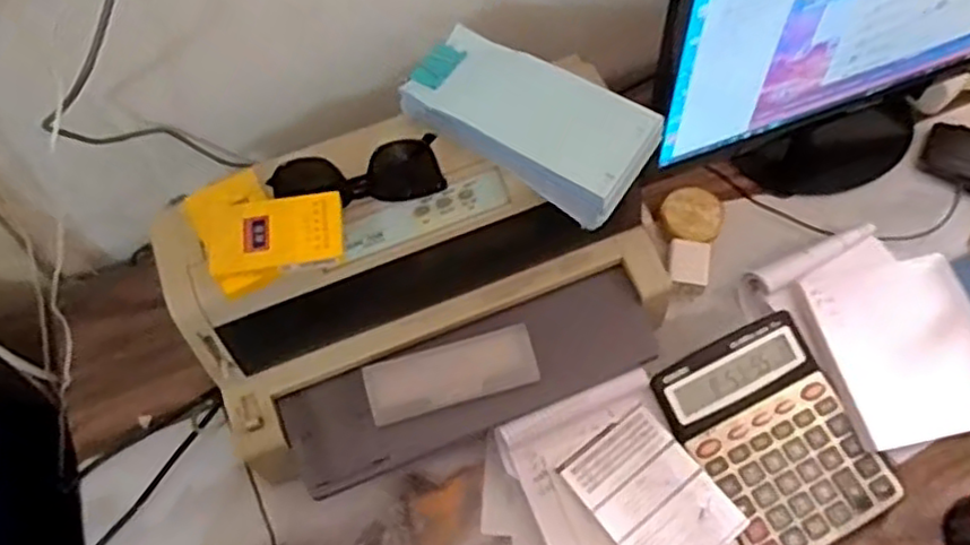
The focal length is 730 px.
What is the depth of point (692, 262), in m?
0.751
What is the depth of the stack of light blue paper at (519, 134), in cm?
62.2
